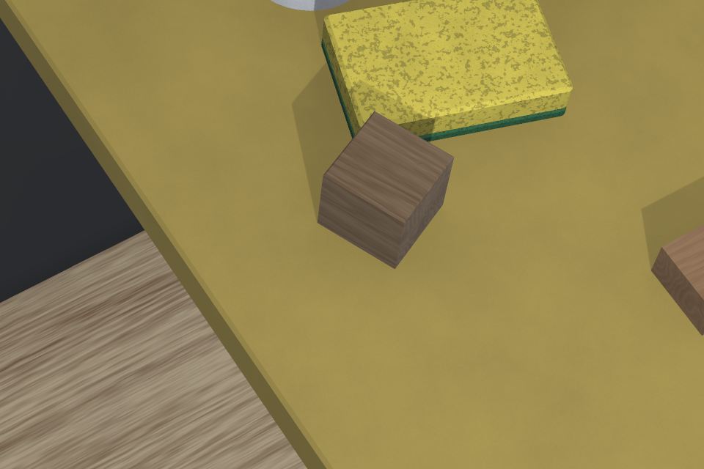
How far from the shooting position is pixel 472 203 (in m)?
0.859

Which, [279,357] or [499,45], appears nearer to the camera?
[279,357]

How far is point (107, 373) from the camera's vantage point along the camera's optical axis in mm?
1534

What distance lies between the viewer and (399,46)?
874mm

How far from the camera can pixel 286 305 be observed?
0.822 meters

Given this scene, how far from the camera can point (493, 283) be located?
837mm

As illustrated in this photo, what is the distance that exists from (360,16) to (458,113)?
0.236ft

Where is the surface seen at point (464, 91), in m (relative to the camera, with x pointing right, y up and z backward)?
(0.055, 0.070, -0.863)

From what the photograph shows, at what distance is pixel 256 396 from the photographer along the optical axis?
1.534 metres

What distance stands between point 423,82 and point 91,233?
0.745 meters

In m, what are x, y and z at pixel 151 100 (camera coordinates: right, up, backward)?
(-0.099, 0.066, -0.875)

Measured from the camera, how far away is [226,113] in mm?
874

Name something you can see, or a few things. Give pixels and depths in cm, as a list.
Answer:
- sponge (446, 65): 87.0 cm

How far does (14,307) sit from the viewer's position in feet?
5.115

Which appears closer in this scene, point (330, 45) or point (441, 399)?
point (441, 399)

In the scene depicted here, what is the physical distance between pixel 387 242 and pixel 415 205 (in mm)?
27

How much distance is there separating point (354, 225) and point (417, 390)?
0.083m

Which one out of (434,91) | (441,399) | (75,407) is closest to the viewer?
(441,399)
